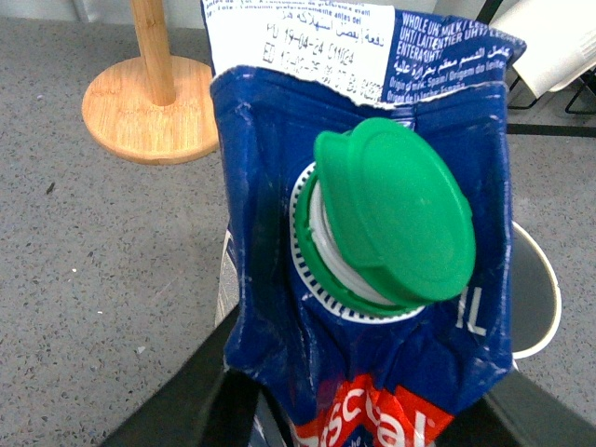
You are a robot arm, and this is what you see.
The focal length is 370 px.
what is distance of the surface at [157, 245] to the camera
Estimated at 0.259 meters.
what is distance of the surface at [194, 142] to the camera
Estimated at 0.303 meters.
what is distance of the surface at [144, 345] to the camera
Estimated at 0.221 meters.
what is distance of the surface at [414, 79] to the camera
Estimated at 0.073 meters.
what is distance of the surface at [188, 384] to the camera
Estimated at 0.065 meters.
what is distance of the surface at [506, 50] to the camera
Estimated at 0.069 meters.
